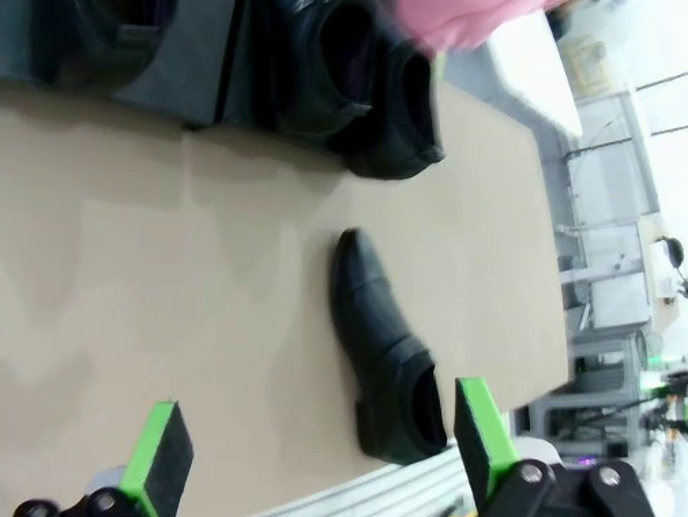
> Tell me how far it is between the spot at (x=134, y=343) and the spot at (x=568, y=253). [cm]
Roughly 398.4 cm.
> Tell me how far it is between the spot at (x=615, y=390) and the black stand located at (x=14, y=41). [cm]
Roughly 298.5 cm.
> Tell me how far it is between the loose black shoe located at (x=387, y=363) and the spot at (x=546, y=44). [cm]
Roughly 139.1 cm.
